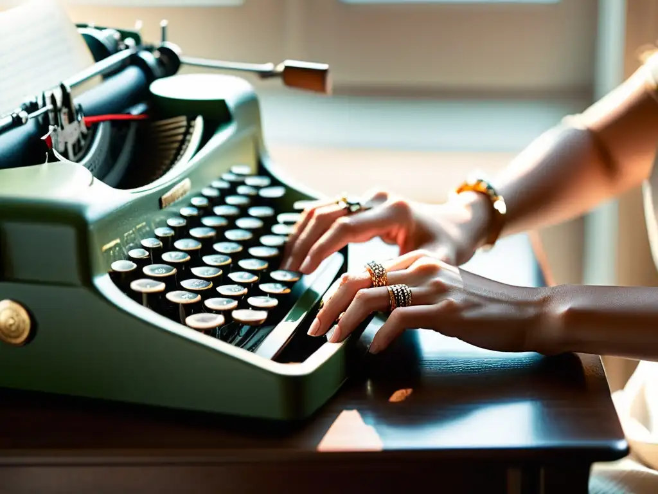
**Question:** Find the true width of the bracelet. Use m. Answer in JSON.
**Answer:** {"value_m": 0.06}

**Question:** Straight-line distance, the typewriter keyboard at <218, 261> to the bracelet at <494, 202>, in m? Answer in JSON.
**Answer:** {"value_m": 0.33}

**Question:** How far from the camera would you say the bracelet is, in m? Answer in JSON.
**Answer:** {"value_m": 1.34}

